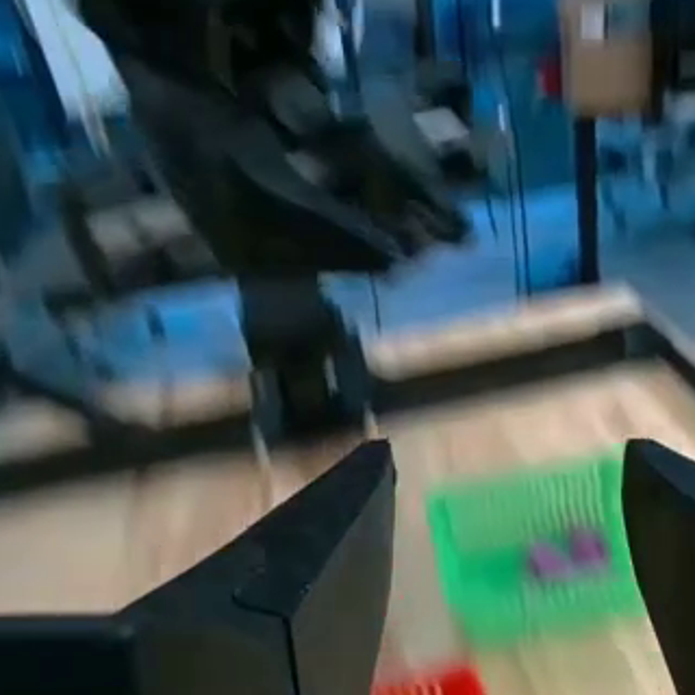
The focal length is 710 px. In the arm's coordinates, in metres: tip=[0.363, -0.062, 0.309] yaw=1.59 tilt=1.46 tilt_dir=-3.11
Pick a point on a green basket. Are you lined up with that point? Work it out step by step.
Green basket: pixel (494, 513)
Spot straight below the gripper: below the image
Error right in the image ≈ -0.008 m
Error up in the image ≈ 0.325 m
Image right, in the arm's axes = (cos(yaw), sin(yaw)) = (cos(1.59), sin(1.59)) = (-0.019, 1.000)
Image up, in the arm's axes = (-sin(yaw), cos(yaw)) = (-1.000, -0.019)
Move = error right * image right + error up * image up = -0.008 * (-0.019, 1.000) + 0.325 * (-1.000, -0.019) = (-0.325, -0.014) m
Goal = tip + move = (0.363, -0.062) + (-0.325, -0.014) = (0.038, -0.076) m
Distance to move = sqrt((-0.325)^2 + (-0.014)^2) = 0.325 m
Lined up (within 0.02 m)? 0.325 >= 0.02, so no
